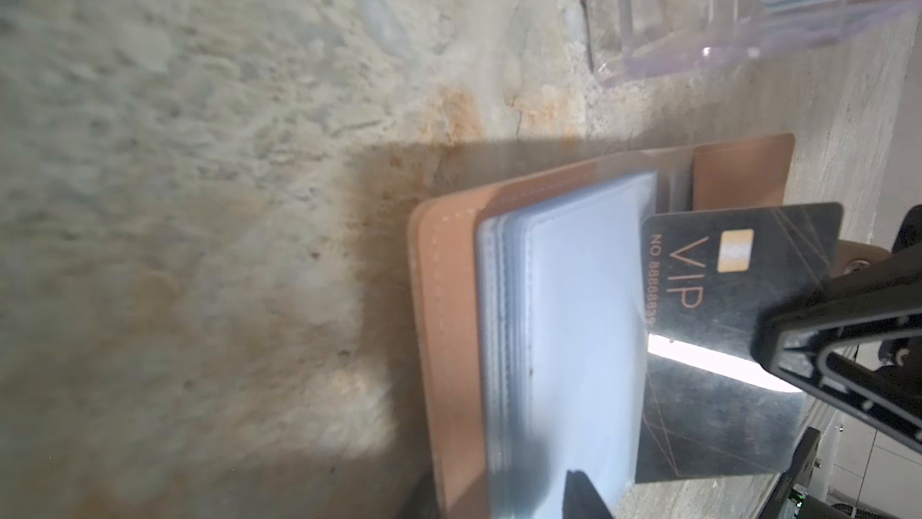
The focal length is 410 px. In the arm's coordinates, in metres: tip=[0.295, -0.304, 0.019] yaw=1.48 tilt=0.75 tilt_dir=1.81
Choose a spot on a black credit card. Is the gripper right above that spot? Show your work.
Black credit card: at (733, 310)
Spot straight below the gripper: (500, 491)
Error right in the image ≈ 0.071 m
Error up in the image ≈ 0.029 m
Image right, in the arm's axes = (cos(yaw), sin(yaw)) = (cos(1.48), sin(1.48)) = (0.091, 0.996)
Image up, in the arm's axes = (-sin(yaw), cos(yaw)) = (-0.996, 0.091)
Move = error right · image right + error up · image up = 0.071 · (0.091, 0.996) + 0.029 · (-0.996, 0.091) = (-0.022, 0.073) m
Goal = tip + move = (0.295, -0.304) + (-0.022, 0.073) = (0.273, -0.231) m
Distance to move = √((-0.022)² + 0.073²) = 0.076 m
Lined up (within 0.02 m)? 0.076 ≥ 0.02, so no
